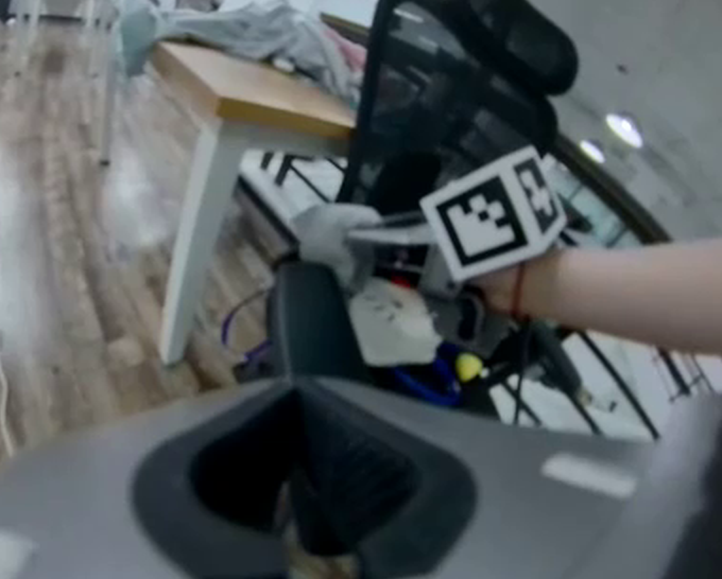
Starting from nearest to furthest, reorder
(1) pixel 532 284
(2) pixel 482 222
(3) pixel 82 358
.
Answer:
(2) pixel 482 222 → (1) pixel 532 284 → (3) pixel 82 358

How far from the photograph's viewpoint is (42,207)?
0.620m

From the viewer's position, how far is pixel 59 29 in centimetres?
142.9

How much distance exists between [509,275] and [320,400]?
0.193m

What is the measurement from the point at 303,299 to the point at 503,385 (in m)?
0.619

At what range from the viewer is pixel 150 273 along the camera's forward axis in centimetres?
80.4

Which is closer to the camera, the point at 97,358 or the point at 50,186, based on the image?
the point at 97,358

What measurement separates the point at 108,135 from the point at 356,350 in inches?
57.41

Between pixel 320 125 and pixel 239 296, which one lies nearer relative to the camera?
pixel 320 125

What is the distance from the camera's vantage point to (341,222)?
32.2 cm

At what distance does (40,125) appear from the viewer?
0.750 meters

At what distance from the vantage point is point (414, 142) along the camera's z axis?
17.44 inches

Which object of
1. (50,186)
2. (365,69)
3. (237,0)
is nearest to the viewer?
(365,69)

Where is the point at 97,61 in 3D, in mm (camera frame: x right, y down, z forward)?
(-2502, -2214, 1436)

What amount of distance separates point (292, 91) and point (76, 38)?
14.411 ft

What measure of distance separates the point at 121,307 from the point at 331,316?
79.6 cm

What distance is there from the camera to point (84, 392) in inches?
19.68

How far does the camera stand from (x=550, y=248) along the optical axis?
211mm

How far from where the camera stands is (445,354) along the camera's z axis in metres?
0.657

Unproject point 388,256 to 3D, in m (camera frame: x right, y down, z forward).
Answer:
(0.027, -0.032, 0.280)

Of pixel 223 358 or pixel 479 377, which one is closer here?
pixel 479 377

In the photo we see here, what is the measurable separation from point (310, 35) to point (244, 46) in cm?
16.2

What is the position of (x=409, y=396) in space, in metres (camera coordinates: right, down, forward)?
(0.094, 0.201, 0.545)
